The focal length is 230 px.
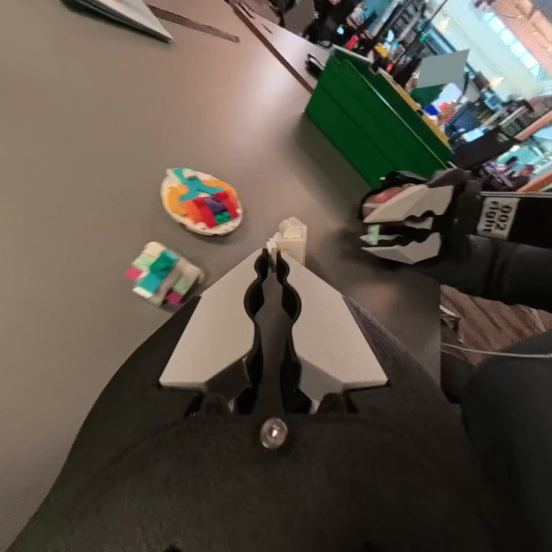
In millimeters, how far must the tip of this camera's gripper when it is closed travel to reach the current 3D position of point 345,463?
119

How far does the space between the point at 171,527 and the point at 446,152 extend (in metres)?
0.701

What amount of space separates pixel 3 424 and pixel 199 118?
0.287 metres

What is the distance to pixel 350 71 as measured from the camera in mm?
375

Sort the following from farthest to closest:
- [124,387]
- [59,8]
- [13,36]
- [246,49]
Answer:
1. [246,49]
2. [59,8]
3. [13,36]
4. [124,387]

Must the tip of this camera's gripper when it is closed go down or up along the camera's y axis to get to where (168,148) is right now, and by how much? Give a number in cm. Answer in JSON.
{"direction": "up", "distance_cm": 10.0}

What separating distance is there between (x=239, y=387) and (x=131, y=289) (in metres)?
0.102

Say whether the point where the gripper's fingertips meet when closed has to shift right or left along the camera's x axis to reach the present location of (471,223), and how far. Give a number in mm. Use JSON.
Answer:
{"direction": "right", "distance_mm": 206}

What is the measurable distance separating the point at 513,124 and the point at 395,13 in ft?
10.144

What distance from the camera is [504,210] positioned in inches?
8.80

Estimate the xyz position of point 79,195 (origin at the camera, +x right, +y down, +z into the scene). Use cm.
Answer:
(-12.4, -5.1, 14.6)

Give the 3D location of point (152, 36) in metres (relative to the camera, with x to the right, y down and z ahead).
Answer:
(-0.155, -0.300, 0.290)

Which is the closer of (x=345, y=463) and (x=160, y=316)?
(x=345, y=463)

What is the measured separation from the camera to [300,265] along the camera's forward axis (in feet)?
0.382

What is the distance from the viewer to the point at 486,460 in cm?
23.0

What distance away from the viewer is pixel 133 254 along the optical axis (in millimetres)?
146

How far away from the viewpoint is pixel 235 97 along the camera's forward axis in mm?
329

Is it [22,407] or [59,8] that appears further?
[59,8]

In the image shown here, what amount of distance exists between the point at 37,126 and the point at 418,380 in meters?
0.252

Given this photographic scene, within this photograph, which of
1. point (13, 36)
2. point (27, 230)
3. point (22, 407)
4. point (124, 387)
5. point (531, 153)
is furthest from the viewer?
point (531, 153)

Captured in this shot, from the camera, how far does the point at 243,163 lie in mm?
261

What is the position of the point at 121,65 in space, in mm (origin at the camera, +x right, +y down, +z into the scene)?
(-154, -210, 230)

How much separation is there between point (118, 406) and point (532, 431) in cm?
32.1

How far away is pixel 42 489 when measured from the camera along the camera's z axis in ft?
0.281

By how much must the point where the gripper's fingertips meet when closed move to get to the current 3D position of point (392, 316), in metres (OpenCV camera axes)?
(0.135, 0.063, 0.116)

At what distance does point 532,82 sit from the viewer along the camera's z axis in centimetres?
428.7
